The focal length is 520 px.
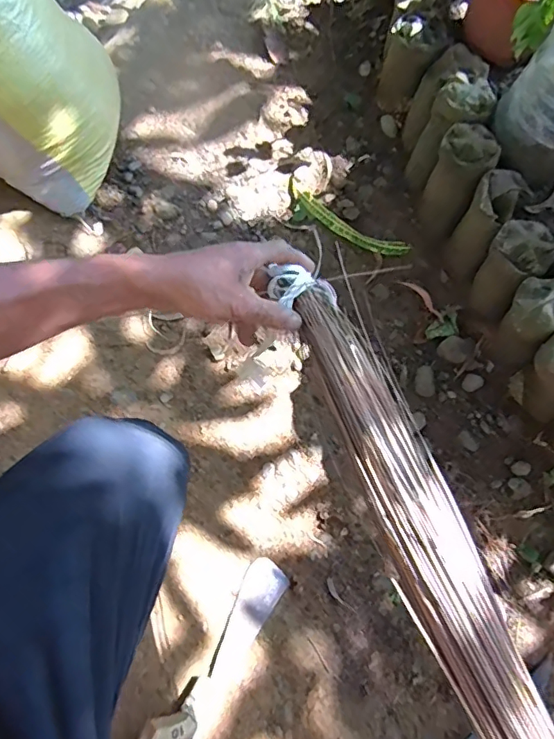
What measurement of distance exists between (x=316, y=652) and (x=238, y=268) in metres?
0.56

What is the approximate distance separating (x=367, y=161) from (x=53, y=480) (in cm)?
83.2

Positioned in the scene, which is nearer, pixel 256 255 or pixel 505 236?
pixel 256 255

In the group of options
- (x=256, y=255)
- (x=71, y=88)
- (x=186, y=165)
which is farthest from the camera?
(x=186, y=165)

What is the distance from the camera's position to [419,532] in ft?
1.34

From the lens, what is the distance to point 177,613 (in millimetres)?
694

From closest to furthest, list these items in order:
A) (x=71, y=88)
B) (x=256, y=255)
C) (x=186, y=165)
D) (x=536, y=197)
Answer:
(x=256, y=255) < (x=71, y=88) < (x=536, y=197) < (x=186, y=165)

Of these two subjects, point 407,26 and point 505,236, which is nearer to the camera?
point 505,236

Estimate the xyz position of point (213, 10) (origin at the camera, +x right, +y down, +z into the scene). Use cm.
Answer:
(-12.5, -70.7, 104.2)

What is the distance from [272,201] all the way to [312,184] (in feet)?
0.27

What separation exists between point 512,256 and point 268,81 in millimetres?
595

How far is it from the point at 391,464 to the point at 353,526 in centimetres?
39.5

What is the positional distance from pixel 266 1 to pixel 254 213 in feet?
1.56

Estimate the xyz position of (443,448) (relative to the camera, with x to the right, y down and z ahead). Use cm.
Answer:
(26.7, 12.7, 83.9)

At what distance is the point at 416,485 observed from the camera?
0.42 metres

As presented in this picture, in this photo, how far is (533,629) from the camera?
765 millimetres

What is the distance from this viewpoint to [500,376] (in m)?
0.88

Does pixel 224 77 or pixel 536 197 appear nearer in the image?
pixel 536 197

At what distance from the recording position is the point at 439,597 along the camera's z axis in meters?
0.39

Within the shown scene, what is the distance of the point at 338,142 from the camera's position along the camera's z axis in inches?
39.19

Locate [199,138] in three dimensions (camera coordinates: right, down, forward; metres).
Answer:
(-0.147, -0.434, 0.987)

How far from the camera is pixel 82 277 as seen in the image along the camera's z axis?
0.38 m

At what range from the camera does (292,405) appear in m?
0.85
